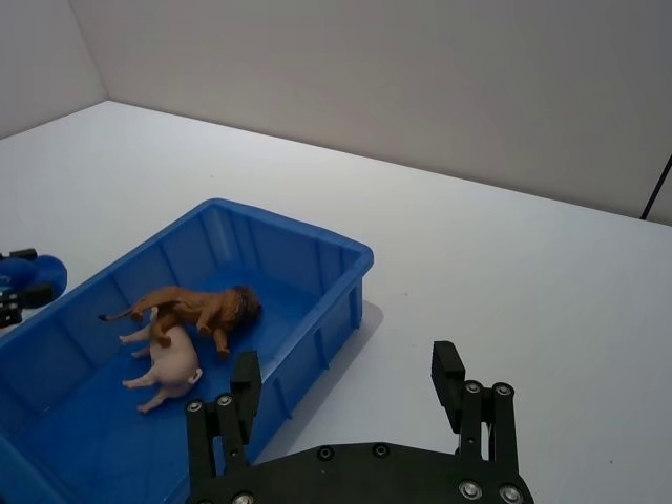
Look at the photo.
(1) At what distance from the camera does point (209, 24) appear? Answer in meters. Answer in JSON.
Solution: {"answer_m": 0.610}
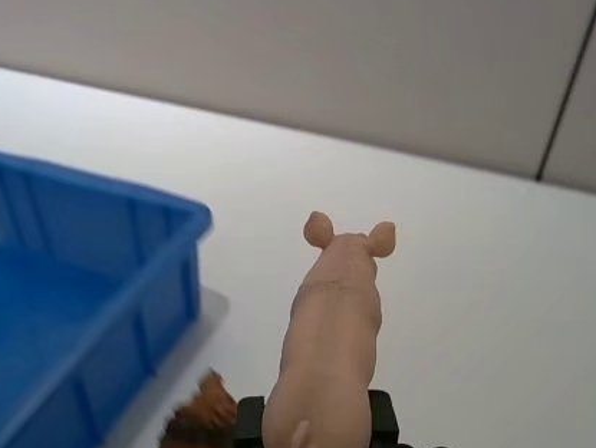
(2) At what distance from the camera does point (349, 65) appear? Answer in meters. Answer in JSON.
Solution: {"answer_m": 0.519}
